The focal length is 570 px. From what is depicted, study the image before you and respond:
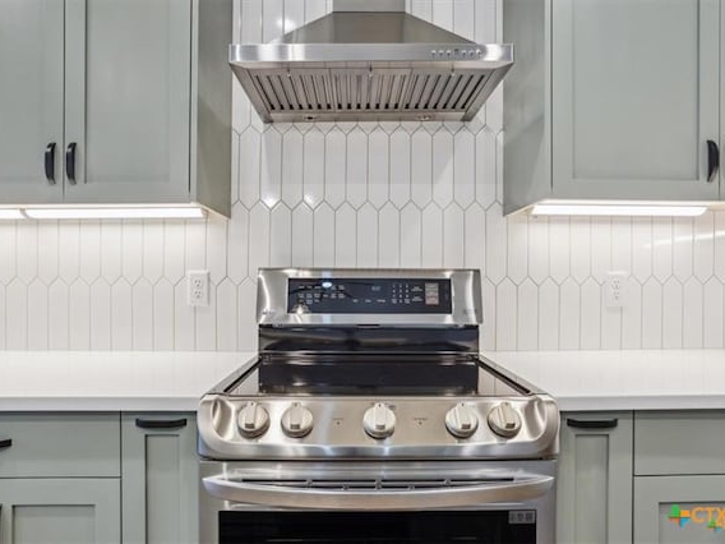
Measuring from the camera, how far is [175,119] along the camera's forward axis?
1557 mm

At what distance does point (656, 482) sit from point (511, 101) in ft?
3.79

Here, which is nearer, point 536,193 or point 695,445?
point 695,445

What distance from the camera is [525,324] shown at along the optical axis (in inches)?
74.4

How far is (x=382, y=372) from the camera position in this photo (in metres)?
1.52

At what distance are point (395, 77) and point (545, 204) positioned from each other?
0.56 meters

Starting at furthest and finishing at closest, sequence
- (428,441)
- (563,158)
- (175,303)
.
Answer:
(175,303) → (563,158) → (428,441)

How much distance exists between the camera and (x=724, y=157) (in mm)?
1557

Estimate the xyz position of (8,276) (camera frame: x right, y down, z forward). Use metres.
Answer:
(-1.16, 0.01, 1.90)

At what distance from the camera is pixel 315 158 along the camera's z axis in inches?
74.5

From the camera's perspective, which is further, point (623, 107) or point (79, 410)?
point (623, 107)

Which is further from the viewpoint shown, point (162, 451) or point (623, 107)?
point (623, 107)

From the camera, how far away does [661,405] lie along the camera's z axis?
49.8 inches

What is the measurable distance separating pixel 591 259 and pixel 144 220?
4.84 ft

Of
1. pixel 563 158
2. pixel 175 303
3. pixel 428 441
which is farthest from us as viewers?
pixel 175 303

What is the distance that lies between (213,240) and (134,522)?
90cm

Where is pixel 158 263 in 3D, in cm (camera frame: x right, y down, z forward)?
(-67, -3, 189)

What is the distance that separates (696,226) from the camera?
1.89 metres

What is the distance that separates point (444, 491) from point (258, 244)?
1.05 meters

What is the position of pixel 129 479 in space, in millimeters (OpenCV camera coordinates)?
(-511, 456, 1272)

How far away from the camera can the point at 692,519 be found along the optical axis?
1.29m

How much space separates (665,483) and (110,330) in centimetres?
165

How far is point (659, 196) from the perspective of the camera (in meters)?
1.55
